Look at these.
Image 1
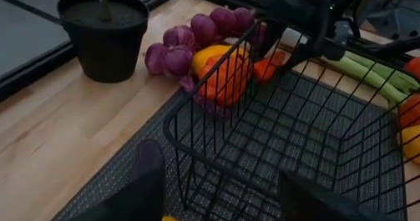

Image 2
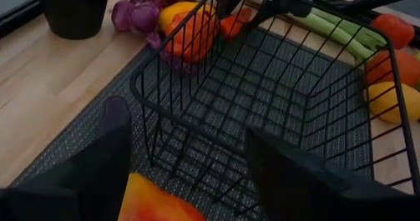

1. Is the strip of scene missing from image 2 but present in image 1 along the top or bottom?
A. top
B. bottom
A. top
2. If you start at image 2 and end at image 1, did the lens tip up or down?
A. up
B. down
A. up
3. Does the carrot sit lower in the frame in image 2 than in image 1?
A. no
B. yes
A. no
